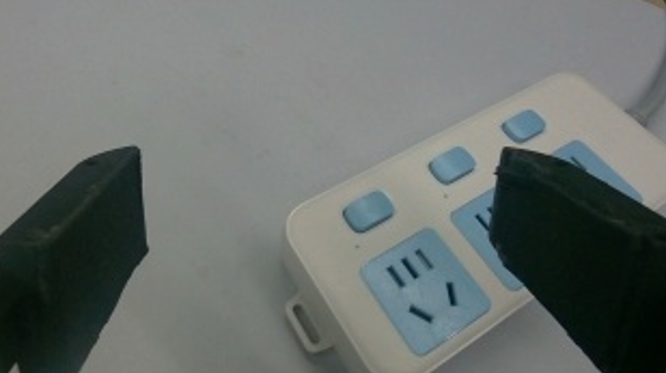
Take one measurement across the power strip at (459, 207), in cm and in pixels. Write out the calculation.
True size ≈ 6.8 cm
Edge pixels: (416, 146), (526, 300)
Size in the image = √((526 − 416)² + (300 − 146)²) = 189 px
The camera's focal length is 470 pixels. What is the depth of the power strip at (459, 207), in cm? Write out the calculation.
Depth = focal length × true size / size in the image = 470 × 6.8 / 189 = 16.9 cm
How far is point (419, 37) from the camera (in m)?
0.275
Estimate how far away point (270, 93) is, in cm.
24.5
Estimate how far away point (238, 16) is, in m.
0.277
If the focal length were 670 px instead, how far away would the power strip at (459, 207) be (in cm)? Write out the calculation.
Depth = focal length × true size / size in the image = 670 × 6.8 / 189 = 24.1 cm
